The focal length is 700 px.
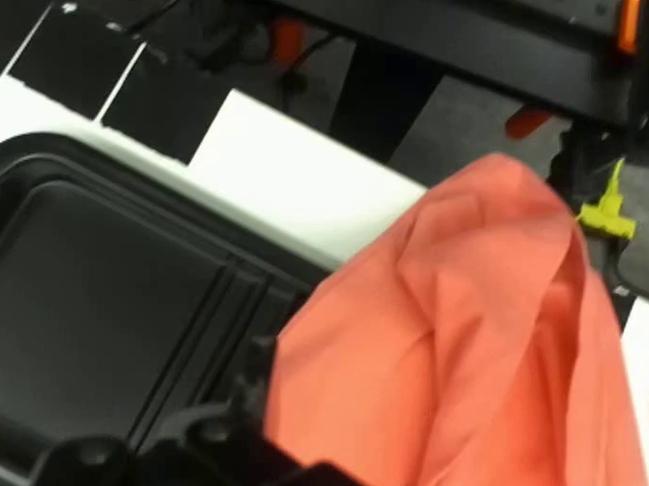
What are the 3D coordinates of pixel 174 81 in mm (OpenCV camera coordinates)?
(-80, -86, 374)

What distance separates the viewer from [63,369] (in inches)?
13.17

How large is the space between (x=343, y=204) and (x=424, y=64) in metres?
0.12

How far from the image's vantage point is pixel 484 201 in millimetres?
351

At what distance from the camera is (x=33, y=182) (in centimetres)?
34.6

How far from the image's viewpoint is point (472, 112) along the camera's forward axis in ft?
4.08

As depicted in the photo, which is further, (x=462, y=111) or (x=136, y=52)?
(x=462, y=111)

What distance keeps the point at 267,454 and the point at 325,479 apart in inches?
0.62

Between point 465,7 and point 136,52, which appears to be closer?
point 136,52

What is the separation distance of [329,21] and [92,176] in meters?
0.17

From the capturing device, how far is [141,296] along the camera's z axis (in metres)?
0.35

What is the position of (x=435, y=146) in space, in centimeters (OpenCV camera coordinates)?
(19.5, -16.8, 122.4)

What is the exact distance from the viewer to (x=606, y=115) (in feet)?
1.39

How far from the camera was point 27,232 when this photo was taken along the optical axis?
1.141 ft

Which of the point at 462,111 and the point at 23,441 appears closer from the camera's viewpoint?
the point at 23,441

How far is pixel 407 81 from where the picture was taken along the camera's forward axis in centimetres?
63.5

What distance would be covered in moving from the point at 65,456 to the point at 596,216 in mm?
1265

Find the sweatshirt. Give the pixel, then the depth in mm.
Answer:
(448, 340), 305 mm
